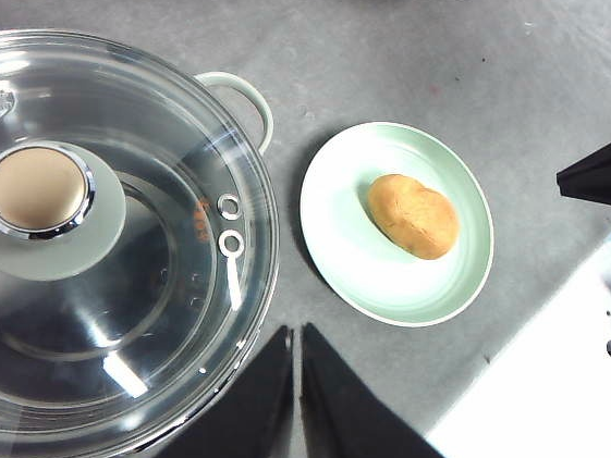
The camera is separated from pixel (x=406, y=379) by 455 millimeters.
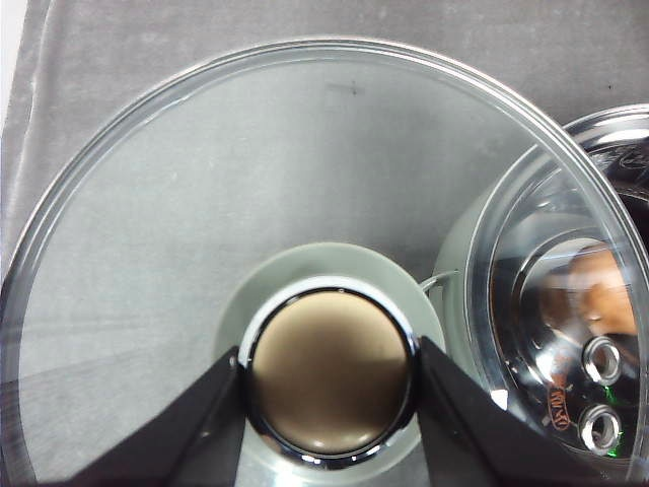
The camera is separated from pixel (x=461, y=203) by 419 millimeters.
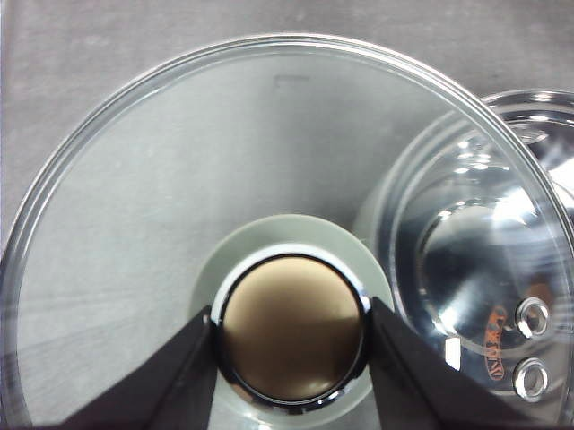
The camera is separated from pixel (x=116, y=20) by 483 millimeters.
